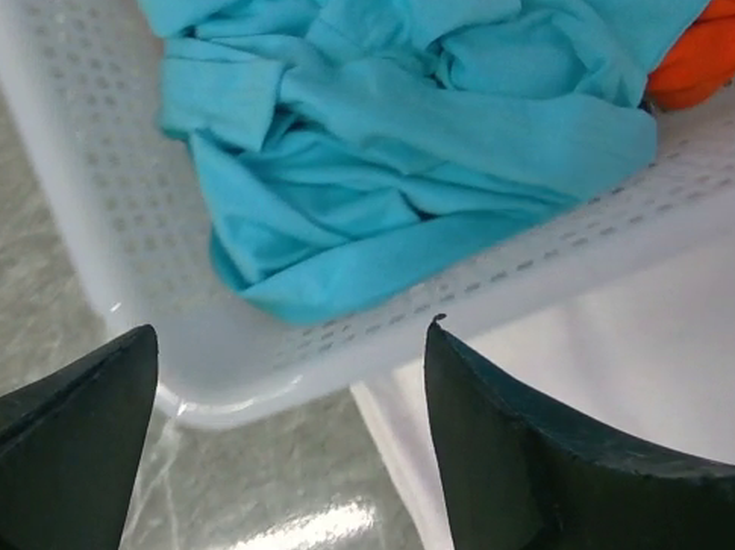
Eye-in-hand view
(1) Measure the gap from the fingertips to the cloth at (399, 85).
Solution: Approximately 13.2 cm.
